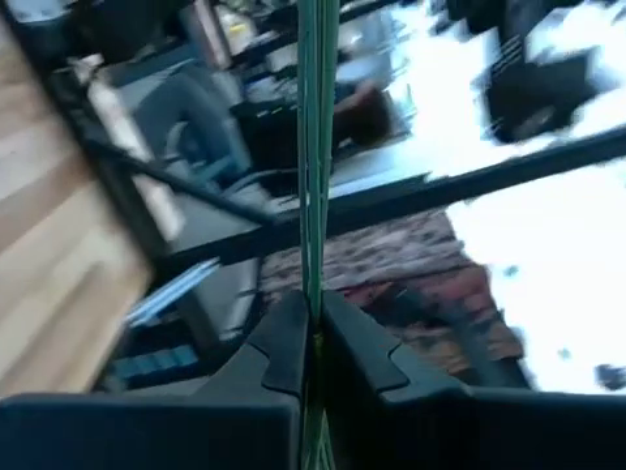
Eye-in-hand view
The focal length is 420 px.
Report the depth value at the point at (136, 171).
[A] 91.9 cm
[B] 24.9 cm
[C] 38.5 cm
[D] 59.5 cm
[D] 59.5 cm
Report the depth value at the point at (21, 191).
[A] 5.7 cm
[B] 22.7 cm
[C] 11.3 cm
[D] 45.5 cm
[D] 45.5 cm
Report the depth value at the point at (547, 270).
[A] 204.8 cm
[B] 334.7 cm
[B] 334.7 cm
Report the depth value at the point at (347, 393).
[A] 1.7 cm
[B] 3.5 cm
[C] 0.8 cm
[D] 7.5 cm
[D] 7.5 cm
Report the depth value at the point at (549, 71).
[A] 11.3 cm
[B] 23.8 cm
[B] 23.8 cm
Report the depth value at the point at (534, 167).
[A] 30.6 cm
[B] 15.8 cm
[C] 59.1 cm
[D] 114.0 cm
[C] 59.1 cm
